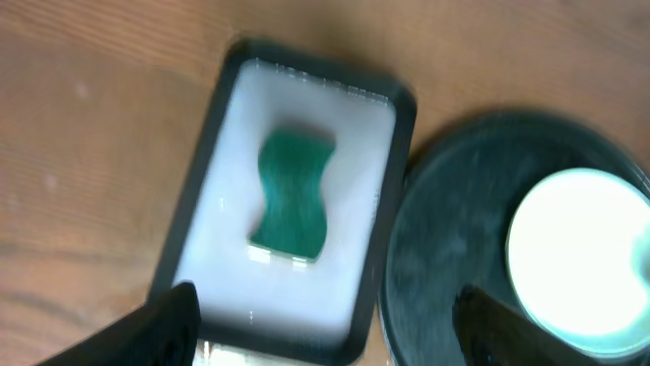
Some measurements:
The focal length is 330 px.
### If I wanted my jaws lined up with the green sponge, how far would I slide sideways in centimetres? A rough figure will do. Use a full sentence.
The lateral shift required before the jaws line up with the green sponge is 3 cm left.

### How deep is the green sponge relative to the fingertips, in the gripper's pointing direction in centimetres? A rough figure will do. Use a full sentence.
Projected onto the approach axis, the distance from the fingertips to the green sponge comes to 20 cm.

